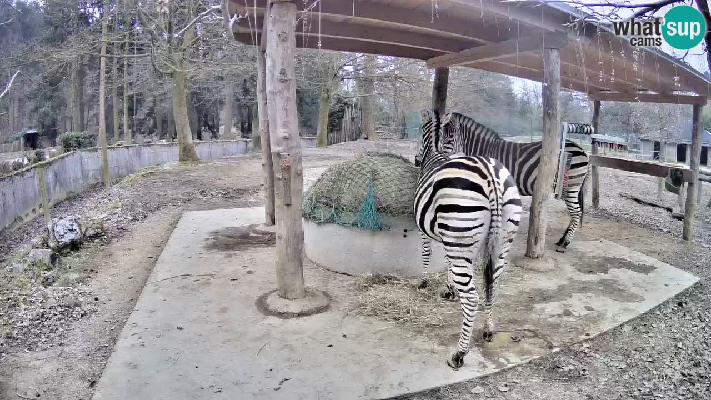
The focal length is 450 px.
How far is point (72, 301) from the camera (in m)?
4.957
